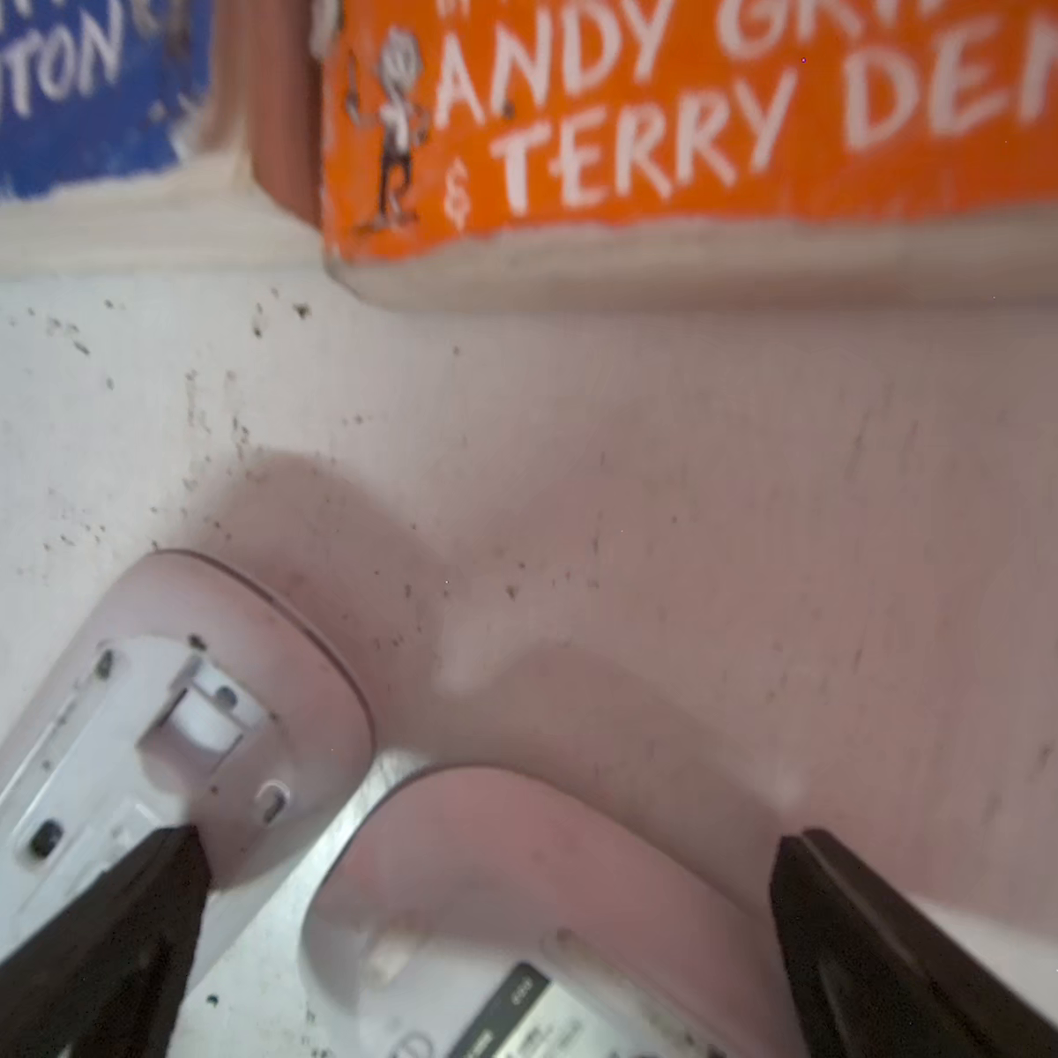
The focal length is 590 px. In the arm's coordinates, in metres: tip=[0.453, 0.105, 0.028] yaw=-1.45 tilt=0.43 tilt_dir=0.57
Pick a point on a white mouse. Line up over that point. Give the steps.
White mouse: pixel (553, 883)
Spot straight below the gripper: (504, 865)
Offset right in the picture ≈ 0.008 m
Offset up in the picture ≈ 0.001 m
Picture right, in the arm's axes = (cos(yaw), sin(yaw)) = (cos(-1.45), sin(-1.45)) = (0.121, -0.993)
Picture up, in the arm's axes = (-sin(yaw), cos(yaw)) = (0.993, 0.121)
Move = offset right × picture right + offset up × picture up = 0.008 × (0.121, -0.993) + 0.001 × (0.993, 0.121) = (0.002, -0.008) m
Goal = tip + move = (0.453, 0.105) + (0.002, -0.008) = (0.455, 0.097) m
Length of the move = √(0.002² + (-0.008)²) = 0.008 m
Lined up before moving (within 0.02 m)? 0.008 < 0.02, so yes
